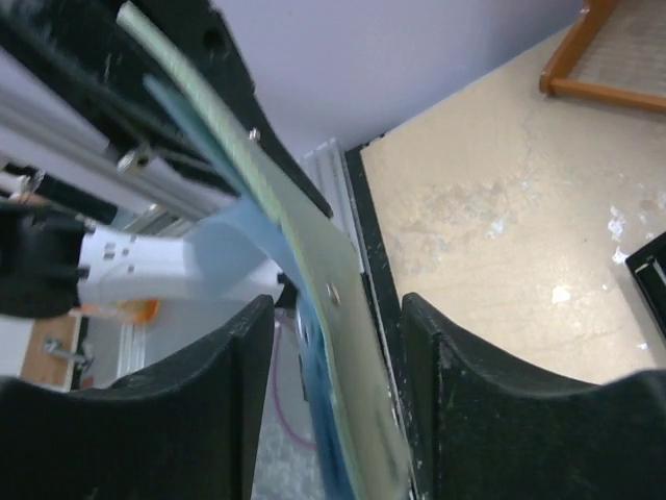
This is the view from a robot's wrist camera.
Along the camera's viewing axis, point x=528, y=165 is 0.50 meters out.
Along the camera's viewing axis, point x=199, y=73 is 0.14 meters out.
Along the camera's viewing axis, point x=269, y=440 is 0.57 meters out.
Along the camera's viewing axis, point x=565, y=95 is 0.50 meters out.
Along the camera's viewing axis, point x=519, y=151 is 0.52 meters out.
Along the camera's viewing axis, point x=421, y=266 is 0.54 meters out.
